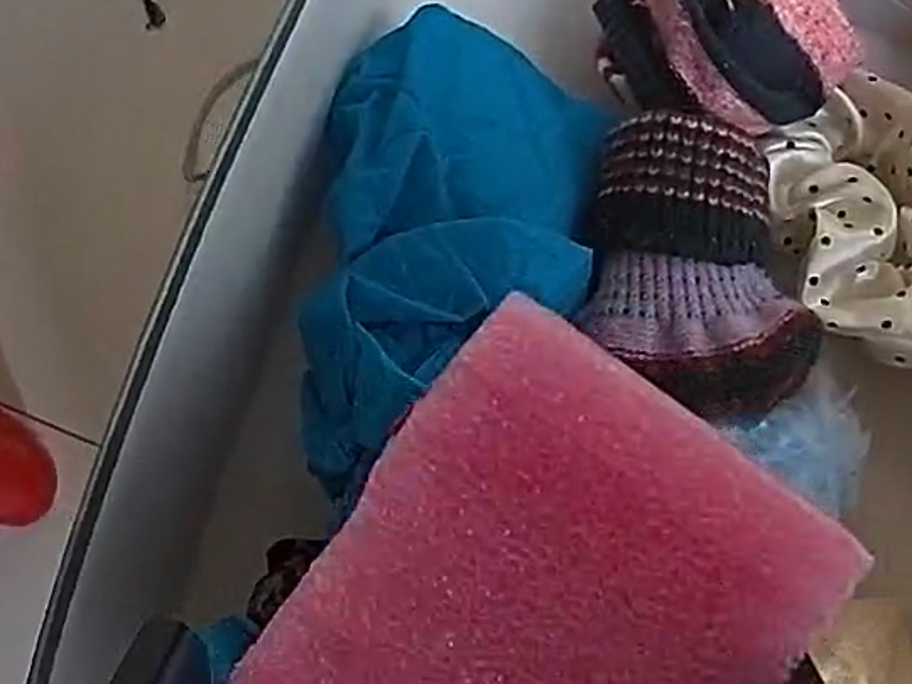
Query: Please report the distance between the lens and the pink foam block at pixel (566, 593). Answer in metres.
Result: 0.099 metres
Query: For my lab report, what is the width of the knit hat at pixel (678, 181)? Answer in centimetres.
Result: 4.2 centimetres
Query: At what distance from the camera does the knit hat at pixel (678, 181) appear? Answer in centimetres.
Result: 24.0 centimetres
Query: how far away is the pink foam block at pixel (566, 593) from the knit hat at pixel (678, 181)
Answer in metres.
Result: 0.161 metres
